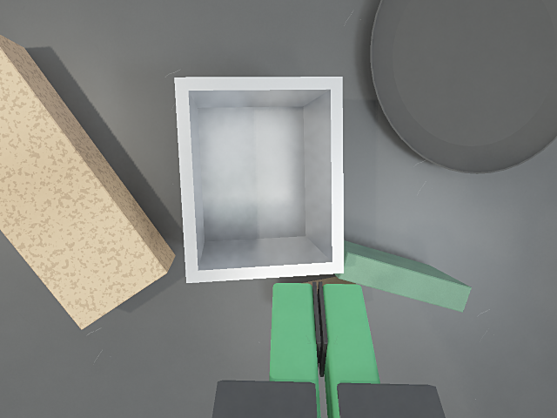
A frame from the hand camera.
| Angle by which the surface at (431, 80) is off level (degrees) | 0 deg |
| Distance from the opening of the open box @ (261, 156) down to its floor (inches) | 3 in |
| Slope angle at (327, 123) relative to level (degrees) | 89 deg |
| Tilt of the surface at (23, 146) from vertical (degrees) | 90 deg |
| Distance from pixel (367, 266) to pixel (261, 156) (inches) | 5 in |
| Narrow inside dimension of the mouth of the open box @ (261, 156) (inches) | 3 in |
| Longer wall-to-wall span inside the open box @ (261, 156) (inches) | 4 in |
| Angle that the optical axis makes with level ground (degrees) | 80 deg |
